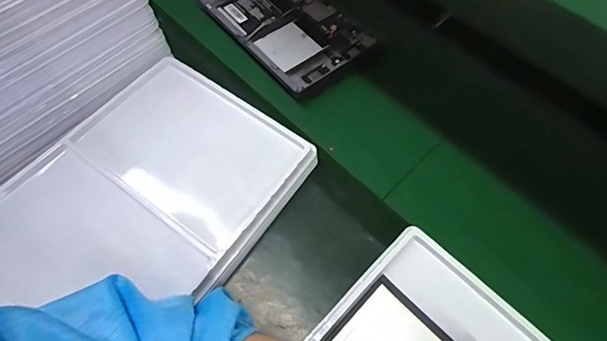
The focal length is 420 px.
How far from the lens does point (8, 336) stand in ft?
0.93

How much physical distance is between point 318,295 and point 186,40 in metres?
0.39

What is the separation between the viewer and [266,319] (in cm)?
43.7

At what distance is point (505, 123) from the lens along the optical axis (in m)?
0.70

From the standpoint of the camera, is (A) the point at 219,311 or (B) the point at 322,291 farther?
(B) the point at 322,291

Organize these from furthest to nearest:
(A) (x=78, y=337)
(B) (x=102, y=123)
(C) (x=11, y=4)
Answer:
1. (B) (x=102, y=123)
2. (C) (x=11, y=4)
3. (A) (x=78, y=337)

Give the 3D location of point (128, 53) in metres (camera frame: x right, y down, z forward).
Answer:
(-0.208, -0.142, 0.512)

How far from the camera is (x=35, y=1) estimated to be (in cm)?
40.3

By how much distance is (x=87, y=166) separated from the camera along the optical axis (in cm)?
49.8

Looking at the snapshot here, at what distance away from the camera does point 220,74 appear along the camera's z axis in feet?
1.88

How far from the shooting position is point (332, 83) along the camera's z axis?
1.887ft

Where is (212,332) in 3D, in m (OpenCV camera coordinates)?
(-0.065, 0.119, 0.328)

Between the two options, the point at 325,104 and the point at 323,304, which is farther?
the point at 325,104

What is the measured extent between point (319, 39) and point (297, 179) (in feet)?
0.75

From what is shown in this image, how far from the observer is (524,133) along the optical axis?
0.68m

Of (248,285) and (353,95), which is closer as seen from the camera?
(248,285)

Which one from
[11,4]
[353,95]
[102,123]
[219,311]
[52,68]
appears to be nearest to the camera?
[219,311]

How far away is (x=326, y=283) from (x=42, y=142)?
1.179 feet

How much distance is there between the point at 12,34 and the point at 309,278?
37.1 centimetres

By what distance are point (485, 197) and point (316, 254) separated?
0.24m

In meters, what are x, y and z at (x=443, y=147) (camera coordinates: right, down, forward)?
(0.187, -0.030, 0.534)

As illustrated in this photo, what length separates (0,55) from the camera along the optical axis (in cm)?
41.3

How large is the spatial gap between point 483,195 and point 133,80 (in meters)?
0.47
